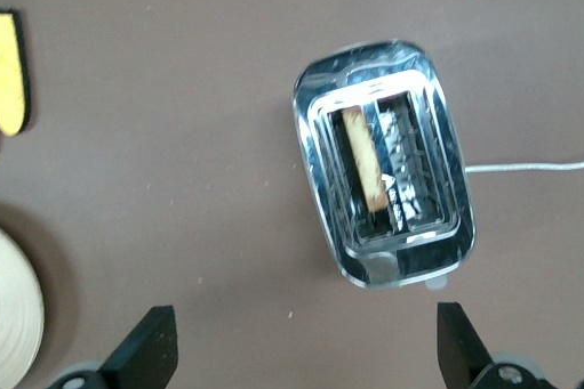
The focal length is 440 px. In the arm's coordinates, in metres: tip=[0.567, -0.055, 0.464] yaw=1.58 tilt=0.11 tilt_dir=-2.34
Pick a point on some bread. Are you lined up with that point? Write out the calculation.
Bread: pixel (362, 162)
Where the gripper would land: (346, 199)
Offset right in the image: about 0.016 m
Offset up in the image: about 0.038 m
Image right, in the arm's axes = (cos(yaw), sin(yaw)) = (cos(1.58), sin(1.58)) = (-0.009, 1.000)
Image up, in the arm's axes = (-sin(yaw), cos(yaw)) = (-1.000, -0.009)
Move = offset right * image right + offset up * image up = 0.016 * (-0.009, 1.000) + 0.038 * (-1.000, -0.009) = (-0.038, 0.016) m
Target = tip + move = (0.567, -0.055) + (-0.038, 0.016) = (0.529, -0.039) m
Length of the move = sqrt((-0.038)^2 + 0.016^2) = 0.041 m
Lined up (within 0.02 m)? 0.041 >= 0.02, so no
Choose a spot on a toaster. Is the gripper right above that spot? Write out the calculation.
Toaster: pixel (385, 177)
Where the gripper would land: (346, 199)
Offset right in the image: about 0.040 m
Offset up in the image: about 0.023 m
Image right, in the arm's axes = (cos(yaw), sin(yaw)) = (cos(1.58), sin(1.58)) = (-0.009, 1.000)
Image up, in the arm's axes = (-sin(yaw), cos(yaw)) = (-1.000, -0.009)
Move = offset right * image right + offset up * image up = 0.040 * (-0.009, 1.000) + 0.023 * (-1.000, -0.009) = (-0.023, 0.040) m
Target = tip + move = (0.567, -0.055) + (-0.023, 0.040) = (0.544, -0.015) m
Length of the move = sqrt((-0.023)^2 + 0.040^2) = 0.046 m
Lined up (within 0.02 m)? 0.046 >= 0.02, so no
